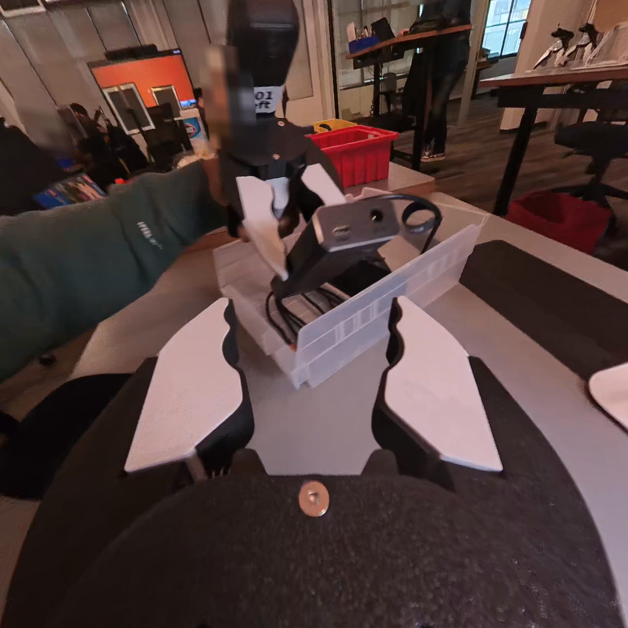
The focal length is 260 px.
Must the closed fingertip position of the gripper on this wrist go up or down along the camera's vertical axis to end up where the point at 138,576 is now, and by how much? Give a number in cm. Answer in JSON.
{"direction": "down", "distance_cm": 4.9}

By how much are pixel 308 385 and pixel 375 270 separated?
0.603ft

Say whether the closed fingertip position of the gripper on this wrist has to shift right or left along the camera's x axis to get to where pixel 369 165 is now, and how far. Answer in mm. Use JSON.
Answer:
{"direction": "right", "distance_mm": 145}

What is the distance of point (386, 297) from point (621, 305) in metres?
0.295

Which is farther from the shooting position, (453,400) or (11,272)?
(11,272)

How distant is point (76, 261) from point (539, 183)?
11.188 feet

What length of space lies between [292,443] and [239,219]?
0.209 m

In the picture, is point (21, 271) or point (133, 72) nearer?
point (21, 271)

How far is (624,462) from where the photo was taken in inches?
7.93

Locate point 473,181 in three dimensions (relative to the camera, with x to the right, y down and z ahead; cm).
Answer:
(163.9, -136.0, 270.9)

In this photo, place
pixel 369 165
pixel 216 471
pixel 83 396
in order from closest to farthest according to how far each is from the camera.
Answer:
pixel 216 471
pixel 83 396
pixel 369 165

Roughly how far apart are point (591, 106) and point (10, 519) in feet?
7.140

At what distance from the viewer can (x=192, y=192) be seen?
11.24 inches

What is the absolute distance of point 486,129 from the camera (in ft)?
14.307

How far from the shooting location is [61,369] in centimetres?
148.7

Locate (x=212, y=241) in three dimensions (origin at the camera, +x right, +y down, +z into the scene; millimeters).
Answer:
(-235, -167, 609)

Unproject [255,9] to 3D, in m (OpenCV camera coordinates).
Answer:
(-0.034, -0.180, 0.156)

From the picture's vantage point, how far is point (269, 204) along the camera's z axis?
0.215m

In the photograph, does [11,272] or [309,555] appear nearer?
[309,555]

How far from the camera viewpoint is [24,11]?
405.9 cm

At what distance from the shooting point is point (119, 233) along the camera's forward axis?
0.278 meters

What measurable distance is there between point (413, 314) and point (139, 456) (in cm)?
10.1

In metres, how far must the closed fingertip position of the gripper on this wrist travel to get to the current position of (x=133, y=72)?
6.731

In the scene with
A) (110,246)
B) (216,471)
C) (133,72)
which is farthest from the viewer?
(133,72)

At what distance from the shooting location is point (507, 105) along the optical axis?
156.7cm

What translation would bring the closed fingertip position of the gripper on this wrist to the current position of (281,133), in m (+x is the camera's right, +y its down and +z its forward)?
(-0.029, -0.155, 0.094)

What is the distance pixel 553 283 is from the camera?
359mm
